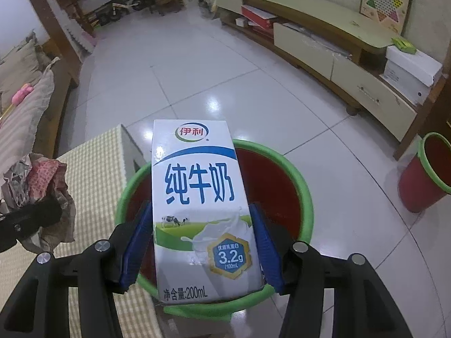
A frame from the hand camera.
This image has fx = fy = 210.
Grasp planning: width of the white milk carton seen at column 206, row 259 (centimetres)? A rough figure will do. Leave out the unit. -> 5
Depth estimate for the white milk carton seen at column 206, row 259, please. Give it in centimetres. A rough figure will do. Leave out the unit. -> 9
